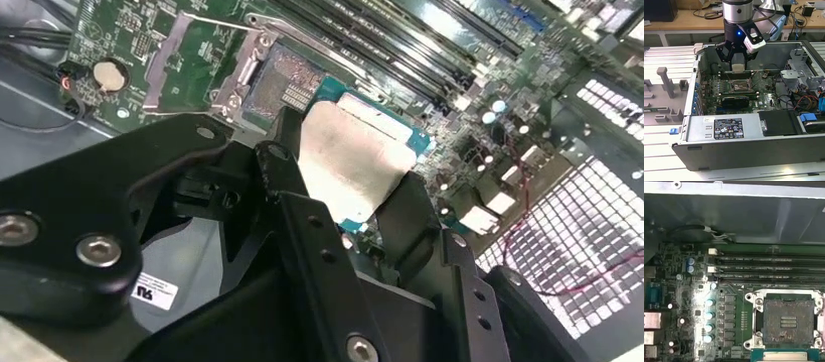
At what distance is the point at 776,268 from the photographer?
277 millimetres

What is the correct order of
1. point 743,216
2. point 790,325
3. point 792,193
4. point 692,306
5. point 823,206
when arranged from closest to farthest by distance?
point 792,193 < point 823,206 < point 743,216 < point 790,325 < point 692,306

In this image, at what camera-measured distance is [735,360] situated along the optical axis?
268 millimetres

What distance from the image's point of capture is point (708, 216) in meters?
0.211

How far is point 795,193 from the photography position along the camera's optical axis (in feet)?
0.436

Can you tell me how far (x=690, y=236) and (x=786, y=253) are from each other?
0.110 m

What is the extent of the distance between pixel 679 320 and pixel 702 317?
0.026 meters

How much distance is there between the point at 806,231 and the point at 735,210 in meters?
0.082

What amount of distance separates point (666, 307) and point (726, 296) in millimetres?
71

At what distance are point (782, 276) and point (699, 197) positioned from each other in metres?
0.159

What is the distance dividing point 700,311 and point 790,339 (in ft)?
0.360

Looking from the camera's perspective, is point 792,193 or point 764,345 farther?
point 764,345

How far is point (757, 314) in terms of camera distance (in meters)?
0.273

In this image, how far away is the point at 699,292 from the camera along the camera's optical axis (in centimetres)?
28.6

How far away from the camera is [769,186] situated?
0.442 feet

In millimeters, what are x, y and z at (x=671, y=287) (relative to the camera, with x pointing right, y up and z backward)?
(-73, -19, -291)

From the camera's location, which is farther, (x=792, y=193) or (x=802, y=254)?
(x=802, y=254)

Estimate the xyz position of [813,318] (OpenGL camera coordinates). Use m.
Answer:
(0.092, -0.055, -0.262)

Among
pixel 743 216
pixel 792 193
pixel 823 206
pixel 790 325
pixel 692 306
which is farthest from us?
pixel 692 306

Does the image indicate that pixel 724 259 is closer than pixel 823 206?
No

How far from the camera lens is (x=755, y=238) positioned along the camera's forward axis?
0.270 metres

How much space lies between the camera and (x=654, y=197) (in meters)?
0.150

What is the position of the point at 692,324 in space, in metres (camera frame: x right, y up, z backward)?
(-0.048, -0.063, -0.283)
